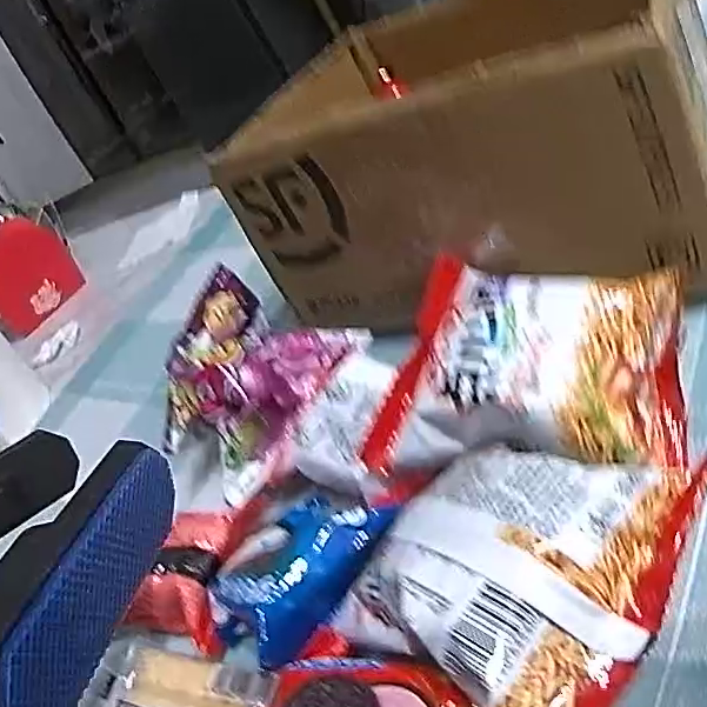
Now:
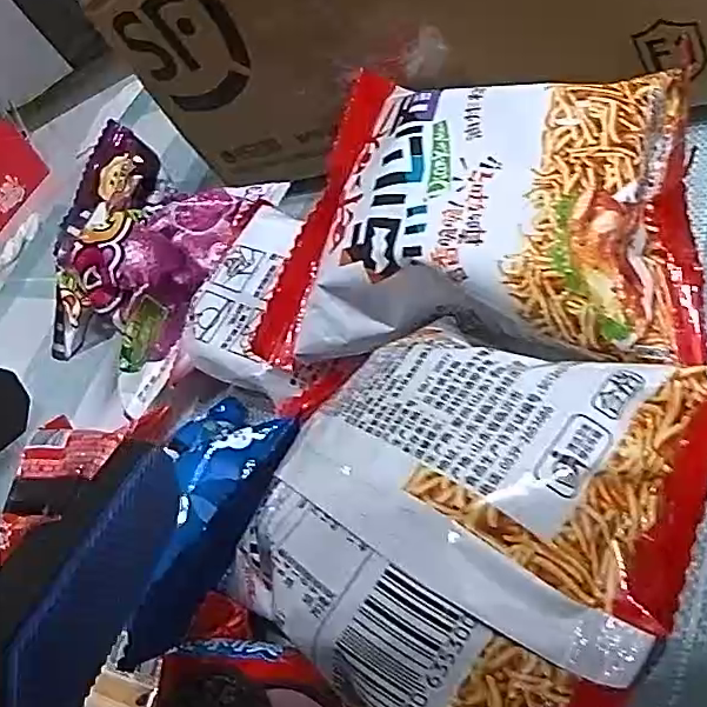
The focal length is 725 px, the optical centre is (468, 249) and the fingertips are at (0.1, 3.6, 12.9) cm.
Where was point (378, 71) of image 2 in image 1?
[453, 254]
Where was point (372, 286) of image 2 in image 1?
[458, 417]
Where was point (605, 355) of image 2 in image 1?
[620, 465]
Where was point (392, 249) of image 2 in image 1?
[476, 392]
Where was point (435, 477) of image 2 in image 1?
[514, 528]
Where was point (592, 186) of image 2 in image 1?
[615, 356]
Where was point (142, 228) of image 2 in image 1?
[251, 356]
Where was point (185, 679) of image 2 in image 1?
[303, 688]
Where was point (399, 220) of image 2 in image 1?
[480, 372]
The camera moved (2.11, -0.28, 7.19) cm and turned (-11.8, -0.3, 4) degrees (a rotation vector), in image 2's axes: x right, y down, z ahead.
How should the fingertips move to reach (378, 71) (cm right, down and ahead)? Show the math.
Same point in image 1: (453, 254)
Lens distortion: small
With the camera's turn undone = (453, 254) rotated by (11.8, 0.3, -4) degrees = (452, 104)
Disparity in x = 452 - 378 = 74 px
Pixels from centre = 452 - 468 = -16 px
Depth = (focal length · move right - pixels from centre · move ahead) / disparity = (725 · 2.11 - (-16) · 7.19) / 74 = (1529.75 - (-115.04)) / 74 = 1644.79 / 74 = 22.2 cm
Right of the camera ≈ -2.8 cm
Down from the camera ≈ -5.6 cm
Offset = (right, down, depth) - fingertips = (-2.8, -5.6, 22.2) - (0.1, 3.6, 12.9) = (-2.9, -9.2, 9.3) cm
Would closing now pinch that exact spot? no
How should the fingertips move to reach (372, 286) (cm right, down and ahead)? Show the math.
Same point in image 1: (458, 417)
Lens distortion: small
With the camera's turn undone = (458, 417) rotated by (11.8, 0.3, -4) degrees = (468, 265)
Disparity in x = 468 - 372 = 96 px
Pixels from centre = 468 - 468 = 0 px
Depth = (focal length · move right - pixels from centre · move ahead) / disparity = (725 · 2.11 - 0 · 7.19) / 96 = (1529.75 - 0) / 96 = 1529.75 / 96 = 15.9 cm
Right of the camera = (x - centre x) · depth / focal length = (372 - 468) · 15.9 / 725 = -2.1 cm
Down from the camera = (y - centre y) · depth / focal length = (286 - 249) · 15.9 / 725 = 0.8 cm
Offset = (right, down, depth) - fingertips = (-2.1, 0.8, 15.9) - (0.1, 3.6, 12.9) = (-2.2, -2.8, 3.0) cm
Would closing now pinch that exact spot? no
